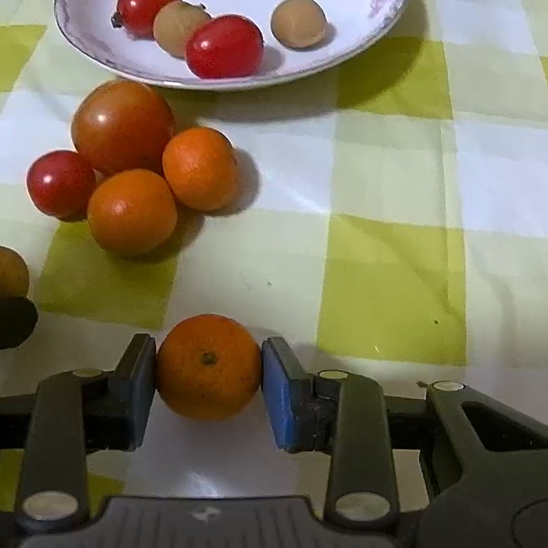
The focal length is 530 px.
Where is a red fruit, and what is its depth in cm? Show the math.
Location: (226, 47)
Endpoints: (186, 46), (263, 46)
Apparent size = 263 - 186 = 77 px
True size: about 3.4 cm
Distance = focal length * true size / apparent size = 530 * 3.4 / 77 = 23.4 cm
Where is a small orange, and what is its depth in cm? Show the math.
Location: (207, 372)
Endpoints: (208, 314), (208, 420)
Apparent size = 420 - 314 = 106 px
True size: about 2.9 cm
Distance = focal length * true size / apparent size = 530 * 2.9 / 106 = 14.5 cm
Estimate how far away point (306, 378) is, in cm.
10.6
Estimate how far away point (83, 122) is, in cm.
20.8
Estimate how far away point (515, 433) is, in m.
0.071
